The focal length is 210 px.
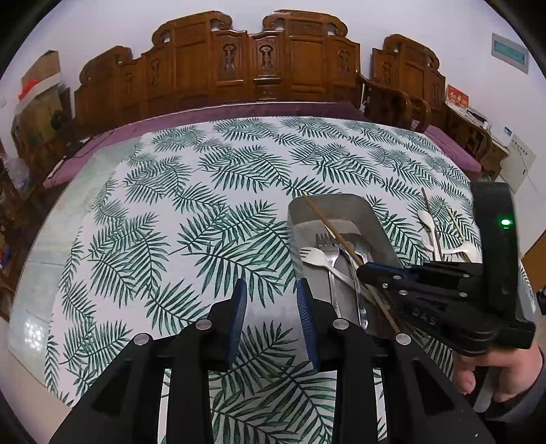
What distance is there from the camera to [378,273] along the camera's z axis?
0.580 ft

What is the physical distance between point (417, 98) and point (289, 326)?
1097 millimetres

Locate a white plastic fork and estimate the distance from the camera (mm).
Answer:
(316,256), 267 mm

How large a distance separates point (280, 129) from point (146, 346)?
59.9 cm

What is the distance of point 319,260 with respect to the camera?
263mm

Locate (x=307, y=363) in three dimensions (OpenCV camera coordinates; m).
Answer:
(0.039, 0.147, 0.199)

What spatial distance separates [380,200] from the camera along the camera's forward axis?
1.207ft

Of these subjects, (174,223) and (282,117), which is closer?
(174,223)

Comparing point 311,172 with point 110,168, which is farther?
point 110,168

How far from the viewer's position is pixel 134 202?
0.366 metres

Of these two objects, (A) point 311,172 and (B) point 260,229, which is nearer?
(B) point 260,229

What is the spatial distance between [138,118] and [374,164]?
1.444m

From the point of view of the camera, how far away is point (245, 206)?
351 mm

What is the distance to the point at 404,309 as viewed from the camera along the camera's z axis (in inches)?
4.78

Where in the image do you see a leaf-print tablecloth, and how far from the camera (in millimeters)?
(212, 219), 334 millimeters

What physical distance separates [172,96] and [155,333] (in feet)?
4.475

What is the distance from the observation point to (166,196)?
373mm

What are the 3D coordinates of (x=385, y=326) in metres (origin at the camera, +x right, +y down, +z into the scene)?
(0.141, 0.118, 0.218)

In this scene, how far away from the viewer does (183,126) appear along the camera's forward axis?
0.603 m

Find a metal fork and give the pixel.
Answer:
(329, 244)
